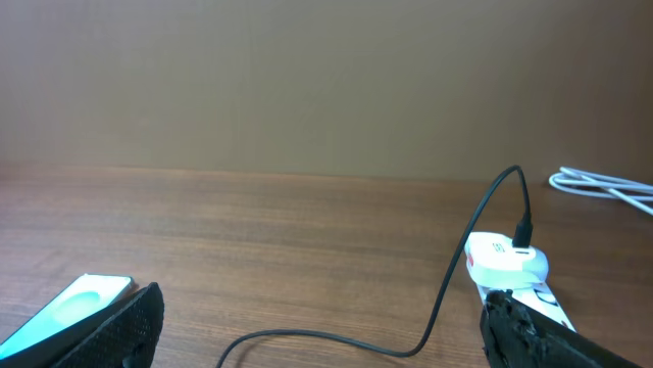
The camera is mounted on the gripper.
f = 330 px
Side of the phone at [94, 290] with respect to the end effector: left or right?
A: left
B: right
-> A
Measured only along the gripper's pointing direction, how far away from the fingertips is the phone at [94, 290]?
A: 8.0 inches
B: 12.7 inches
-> A
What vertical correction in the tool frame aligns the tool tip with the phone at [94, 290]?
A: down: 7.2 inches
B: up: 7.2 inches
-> A
